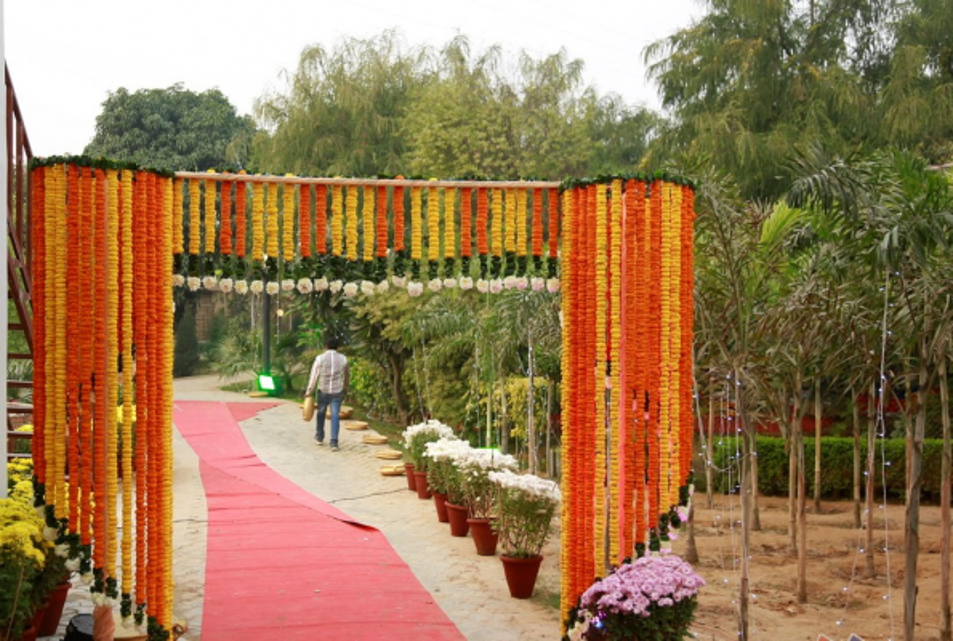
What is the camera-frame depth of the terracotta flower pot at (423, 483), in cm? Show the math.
Edges: (418, 470), (424, 499)
Physical size across the view ≈ 32.5 cm
Size in pixels = sqrt((424 - 418)^2 + (499 - 470)^2) = 30 px
Focal length ≈ 1060 px
Depth = focal length * physical size / size in pixels = 1060 * 32.5 / 30 = 1148.3 cm
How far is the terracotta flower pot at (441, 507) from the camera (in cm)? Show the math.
Edges: (439, 493), (443, 523)
Physical size across the view ≈ 30.2 cm
Size in pixels = sqrt((443 - 439)^2 + (523 - 493)^2) = 30 px
Depth = focal length * physical size / size in pixels = 1060 * 30.2 / 30 = 1067.1 cm
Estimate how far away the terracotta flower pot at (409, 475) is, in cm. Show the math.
Edges: (408, 462), (411, 491)
Physical size across the view ≈ 33.0 cm
Size in pixels = sqrt((411 - 408)^2 + (491 - 462)^2) = 29 px
Depth = focal length * physical size / size in pixels = 1060 * 33.0 / 29 = 1206.2 cm
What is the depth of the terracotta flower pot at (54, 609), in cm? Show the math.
Edges: (61, 583), (44, 636)
Physical size across the view ≈ 33.6 cm
Size in pixels = sqrt((61 - 44)^2 + (636 - 583)^2) = 56 px
Depth = focal length * physical size / size in pixels = 1060 * 33.6 / 56 = 636.0 cm
